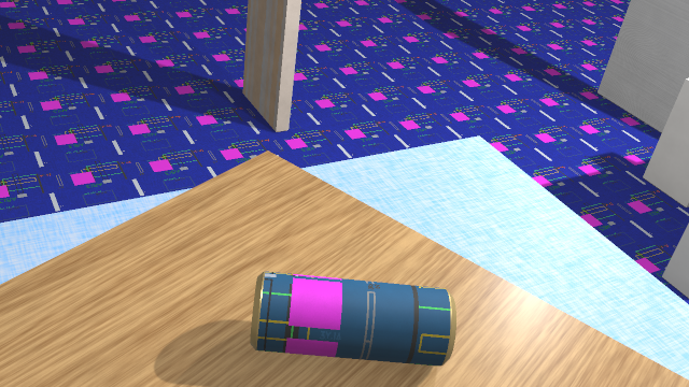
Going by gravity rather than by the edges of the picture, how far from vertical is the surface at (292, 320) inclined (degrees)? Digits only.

33

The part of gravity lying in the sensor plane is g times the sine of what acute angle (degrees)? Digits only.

56

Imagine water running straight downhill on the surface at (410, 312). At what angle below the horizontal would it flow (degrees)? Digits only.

29

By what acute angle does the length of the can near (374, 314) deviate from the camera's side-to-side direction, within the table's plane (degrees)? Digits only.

0

